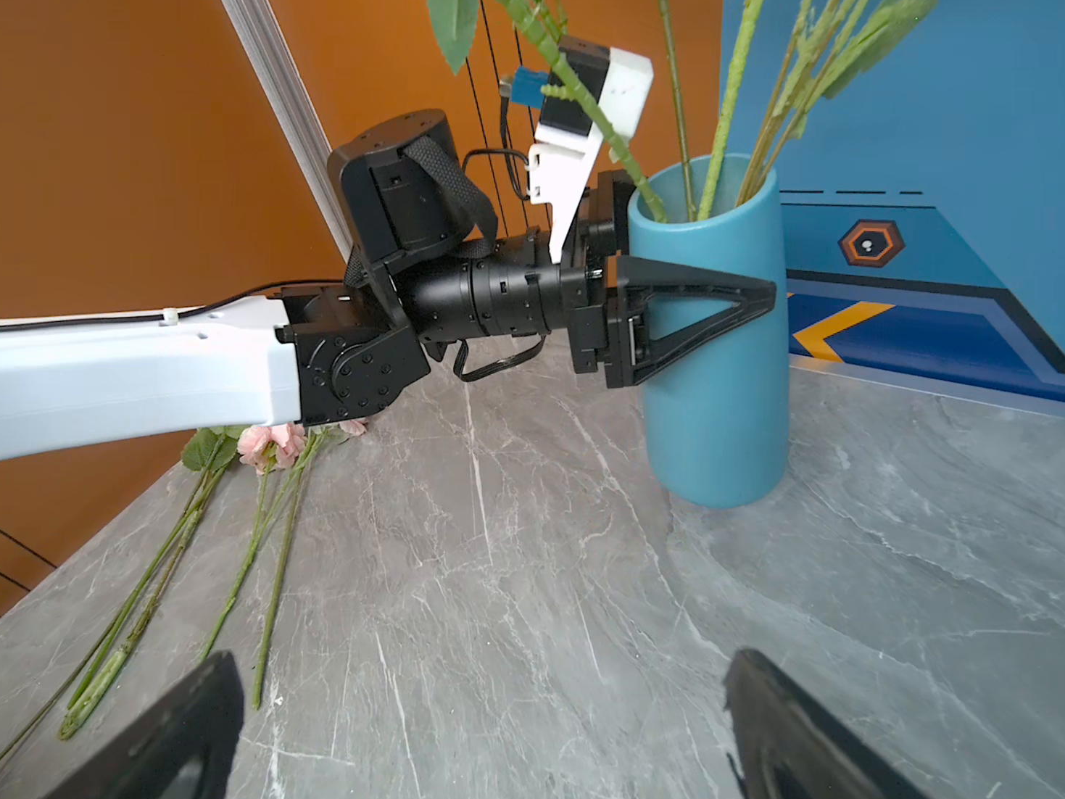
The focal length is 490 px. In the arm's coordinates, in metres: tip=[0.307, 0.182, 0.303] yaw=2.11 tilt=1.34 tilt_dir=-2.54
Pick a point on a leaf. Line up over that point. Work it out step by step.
Leaf: pixel (460, 3)
Where the gripper would land: below the picture
Gap right in the picture ≈ 0.019 m
Gap up in the picture ≈ 0.150 m
Picture right, in the arm's axes = (cos(yaw), sin(yaw)) = (cos(2.11), sin(2.11)) = (-0.513, 0.858)
Picture up, in the arm's axes = (-sin(yaw), cos(yaw)) = (-0.858, -0.513)
Move = gap right × picture right + gap up × picture up = 0.019 × (-0.513, 0.858) + 0.150 × (-0.858, -0.513) = (-0.138, -0.061) m
Target = tip + move = (0.307, 0.182) + (-0.138, -0.061) = (0.169, 0.121) m
Length of the move = √((-0.138)² + (-0.061)²) = 0.151 m
Lined up to begin with (within 0.02 m)? 0.151 ≥ 0.02, so no
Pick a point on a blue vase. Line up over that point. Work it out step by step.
Blue vase: pixel (715, 402)
Where the gripper would land: below the picture
Gap right in the picture ≈ 0.115 m
Gap up in the picture ≈ 0.185 m
Picture right, in the arm's axes = (cos(yaw), sin(yaw)) = (cos(2.11), sin(2.11)) = (-0.513, 0.858)
Picture up, in the arm's axes = (-sin(yaw), cos(yaw)) = (-0.858, -0.513)
Move = gap right × picture right + gap up × picture up = 0.115 × (-0.513, 0.858) + 0.185 × (-0.858, -0.513) = (-0.218, 0.004) m
Target = tip + move = (0.307, 0.182) + (-0.218, 0.004) = (0.089, 0.186) m
Length of the move = √((-0.218)² + 0.004²) = 0.218 m
Lined up to begin with (within 0.02 m)? 0.218 ≥ 0.02, so no
